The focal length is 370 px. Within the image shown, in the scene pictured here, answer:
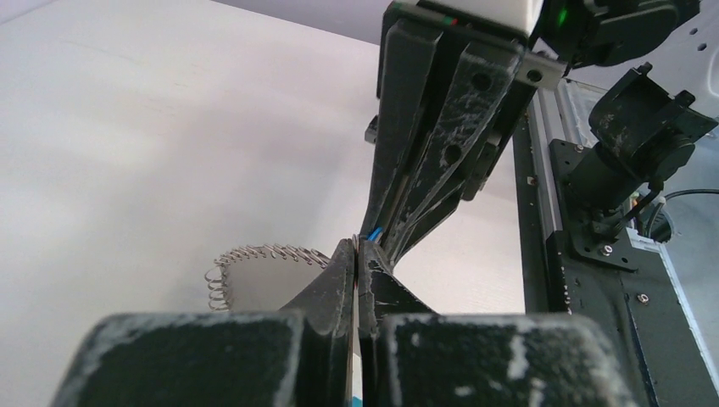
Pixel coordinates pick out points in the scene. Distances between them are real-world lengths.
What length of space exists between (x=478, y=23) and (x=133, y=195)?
13.12 inches

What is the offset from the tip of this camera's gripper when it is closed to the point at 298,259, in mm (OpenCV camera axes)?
(-30, 9, 31)

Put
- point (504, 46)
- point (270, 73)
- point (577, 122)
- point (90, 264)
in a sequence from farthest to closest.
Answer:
point (577, 122) > point (270, 73) > point (90, 264) > point (504, 46)

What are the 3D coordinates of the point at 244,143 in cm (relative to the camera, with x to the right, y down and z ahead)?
(-13.3, -7.1, 41.0)

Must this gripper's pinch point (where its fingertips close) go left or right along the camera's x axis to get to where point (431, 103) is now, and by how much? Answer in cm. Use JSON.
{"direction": "right", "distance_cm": 3.2}

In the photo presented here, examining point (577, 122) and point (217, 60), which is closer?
point (217, 60)

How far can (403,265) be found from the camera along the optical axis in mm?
338

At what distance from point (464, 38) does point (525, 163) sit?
0.39 m

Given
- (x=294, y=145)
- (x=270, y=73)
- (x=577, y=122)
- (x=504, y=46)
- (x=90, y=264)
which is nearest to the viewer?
(x=504, y=46)

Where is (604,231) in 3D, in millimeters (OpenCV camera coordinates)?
(255, 26, 383)

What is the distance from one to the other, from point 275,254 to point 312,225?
6.30 inches

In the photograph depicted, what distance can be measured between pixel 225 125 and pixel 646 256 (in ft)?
1.61

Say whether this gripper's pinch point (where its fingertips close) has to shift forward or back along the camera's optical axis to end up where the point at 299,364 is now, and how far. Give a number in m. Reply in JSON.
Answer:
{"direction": "back", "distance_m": 0.116}

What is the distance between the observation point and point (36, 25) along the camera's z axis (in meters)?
0.49

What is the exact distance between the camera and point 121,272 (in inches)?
11.44

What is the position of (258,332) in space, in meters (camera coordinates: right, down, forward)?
(-0.009, 0.011, 0.033)

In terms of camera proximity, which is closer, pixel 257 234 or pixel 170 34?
pixel 257 234

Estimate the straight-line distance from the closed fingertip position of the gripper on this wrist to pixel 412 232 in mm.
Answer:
56

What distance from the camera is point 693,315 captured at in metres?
0.35

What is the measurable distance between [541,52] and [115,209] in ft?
1.16

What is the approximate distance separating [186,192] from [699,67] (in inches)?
18.18

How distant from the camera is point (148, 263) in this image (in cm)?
30.0

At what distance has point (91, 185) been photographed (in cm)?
34.1

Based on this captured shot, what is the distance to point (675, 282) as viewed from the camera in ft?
1.22

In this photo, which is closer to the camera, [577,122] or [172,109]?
[172,109]

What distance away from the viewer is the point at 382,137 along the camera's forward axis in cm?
16.7

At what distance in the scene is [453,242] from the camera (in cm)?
36.6
